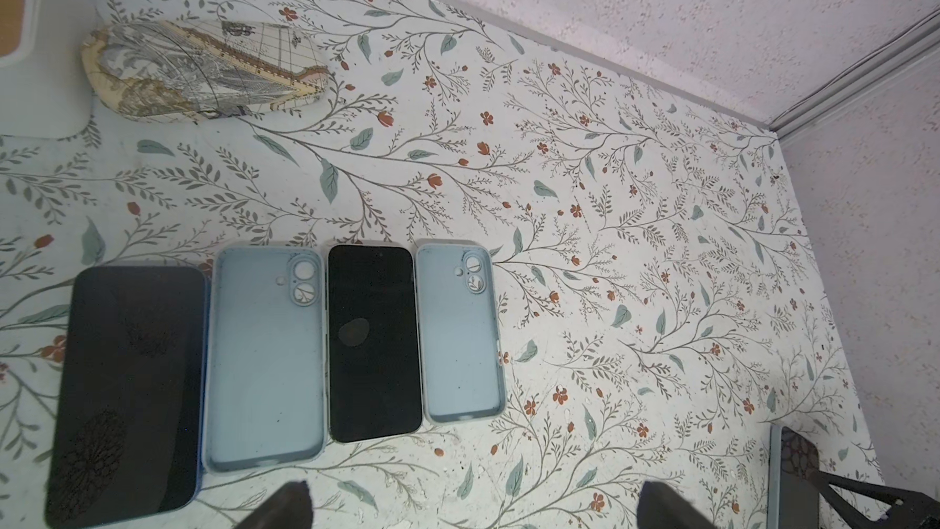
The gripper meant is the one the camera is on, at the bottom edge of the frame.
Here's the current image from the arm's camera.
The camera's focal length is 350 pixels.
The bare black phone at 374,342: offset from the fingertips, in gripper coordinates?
77 millimeters left, 68 millimeters down, 179 millimeters forward
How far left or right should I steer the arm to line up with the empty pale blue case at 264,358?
149 millimeters left
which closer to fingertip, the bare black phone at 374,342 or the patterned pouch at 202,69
the bare black phone
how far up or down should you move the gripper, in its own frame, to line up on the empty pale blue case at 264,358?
63 millimeters down
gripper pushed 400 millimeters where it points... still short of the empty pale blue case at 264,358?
no
